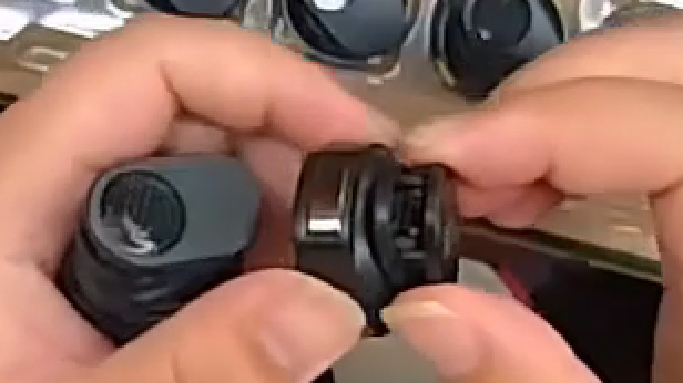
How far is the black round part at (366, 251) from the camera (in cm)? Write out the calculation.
Edge pixels: (376, 144), (376, 334)
Physical size ≈ 2.9 cm
Size in the image = 334 - 144 = 190 px
Focal length ≈ 1250 px
Distance = focal length · physical size / size in the image = 1250 · 2.9 / 190 = 19.1 cm
